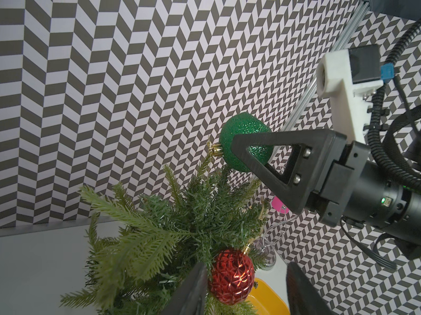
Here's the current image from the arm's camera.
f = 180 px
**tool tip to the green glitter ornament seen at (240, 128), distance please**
11.0 cm, roughly.

